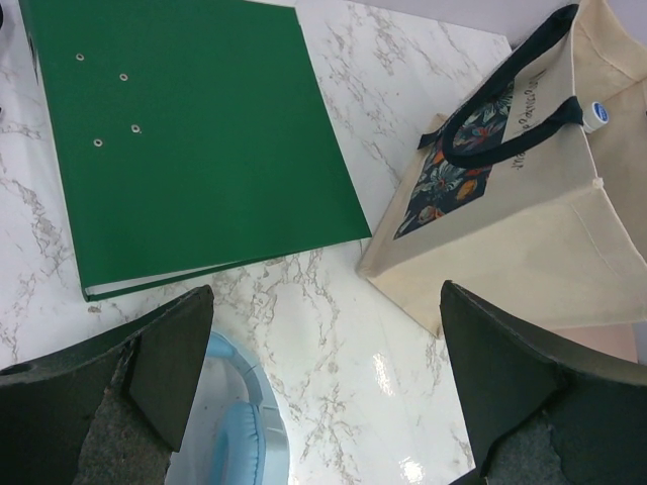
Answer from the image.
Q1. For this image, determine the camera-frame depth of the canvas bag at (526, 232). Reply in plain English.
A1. From the viewpoint of this photo, the canvas bag at (526, 232) is 11.8 inches away.

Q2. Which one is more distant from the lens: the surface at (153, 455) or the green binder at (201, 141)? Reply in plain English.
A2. Comparing the surface at (153, 455) with the green binder at (201, 141), the object at greater depth is the green binder at (201, 141).

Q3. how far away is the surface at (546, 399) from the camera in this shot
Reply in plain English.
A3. The camera sees the surface at (546, 399) at a depth of 3.0 inches.

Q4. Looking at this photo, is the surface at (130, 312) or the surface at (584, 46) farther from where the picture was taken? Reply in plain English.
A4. Comparing the surface at (584, 46) and the surface at (130, 312), the more distant object is the surface at (584, 46).

